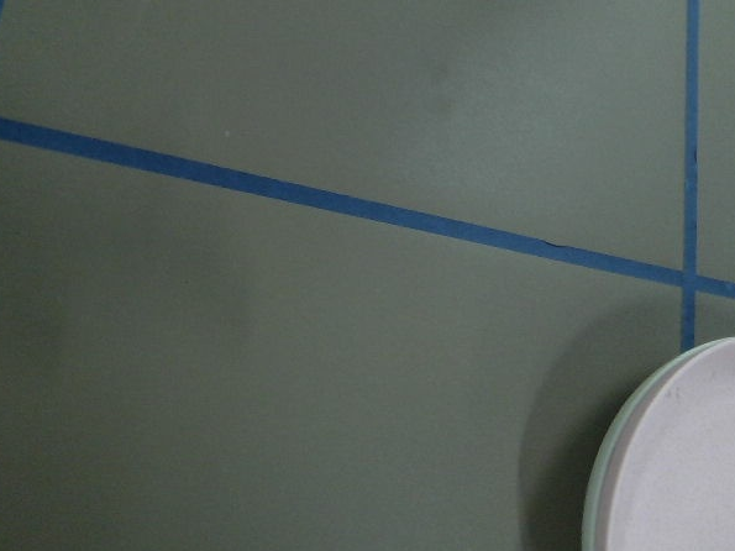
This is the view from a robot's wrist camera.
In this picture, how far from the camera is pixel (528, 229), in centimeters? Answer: 32.7 centimeters
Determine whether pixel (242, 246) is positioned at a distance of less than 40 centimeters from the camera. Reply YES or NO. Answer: YES
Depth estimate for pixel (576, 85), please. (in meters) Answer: 0.349 meters
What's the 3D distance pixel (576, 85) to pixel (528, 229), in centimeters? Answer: 9.8 centimeters
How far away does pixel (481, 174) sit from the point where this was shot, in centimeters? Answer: 32.3 centimeters
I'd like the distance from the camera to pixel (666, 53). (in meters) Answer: 0.373 meters
